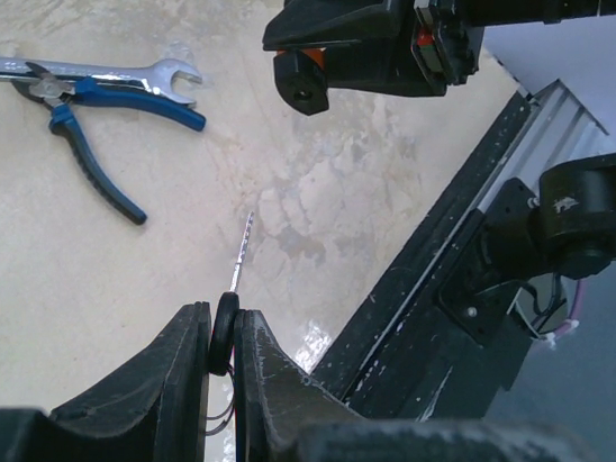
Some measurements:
What's the camera depth reading for the key at (242,254) in cm? Digits only.
40.3
closest to cam between point (499,195) and point (53,72)?
point (53,72)
Tell me how far into the scene point (207,281) sits, measured from the camera. Report lengths in cm. Digits only.
38.3
Looking at this photo, what's the depth of point (20,55) in cm? Digits only.
36.8
Is point (245,24) further away from the camera than point (344,391)? (yes/no)
Yes
Please report the distance between the lens and point (601,420). Report lengths in cm. Digits only.
52.0
